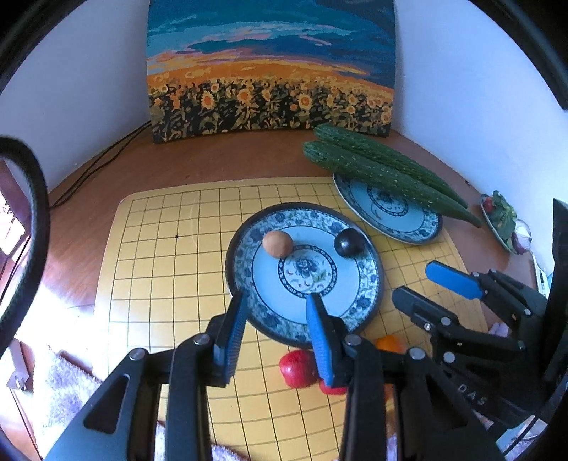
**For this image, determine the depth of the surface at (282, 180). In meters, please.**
0.274 meters

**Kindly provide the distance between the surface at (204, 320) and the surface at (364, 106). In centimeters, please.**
46.5 centimeters

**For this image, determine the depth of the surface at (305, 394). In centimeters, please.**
14.1 centimeters

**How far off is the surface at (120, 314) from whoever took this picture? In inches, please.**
6.2 inches

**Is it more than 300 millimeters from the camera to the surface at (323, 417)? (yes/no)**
no

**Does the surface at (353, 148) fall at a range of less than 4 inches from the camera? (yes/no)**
no

